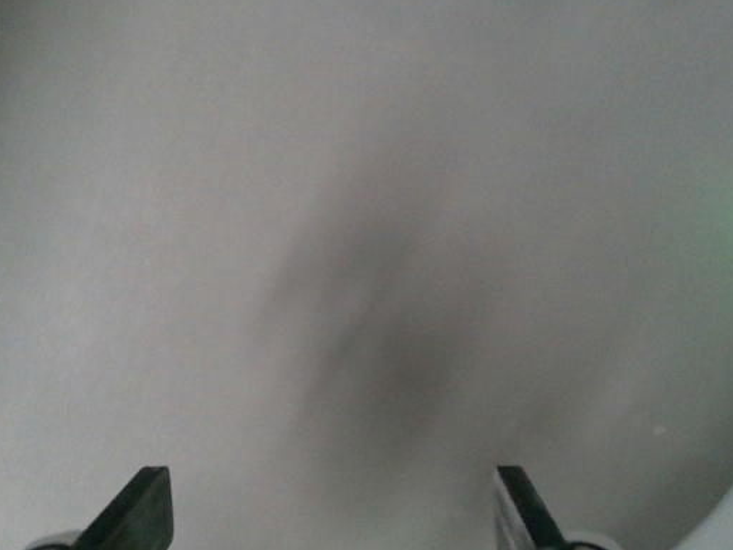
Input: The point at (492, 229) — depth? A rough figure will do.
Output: about 57 centimeters
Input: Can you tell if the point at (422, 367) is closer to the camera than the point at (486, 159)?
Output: no
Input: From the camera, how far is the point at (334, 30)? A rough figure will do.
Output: about 48 centimeters
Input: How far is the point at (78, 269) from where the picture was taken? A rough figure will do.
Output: about 55 centimeters
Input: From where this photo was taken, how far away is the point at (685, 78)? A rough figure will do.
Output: about 53 centimeters
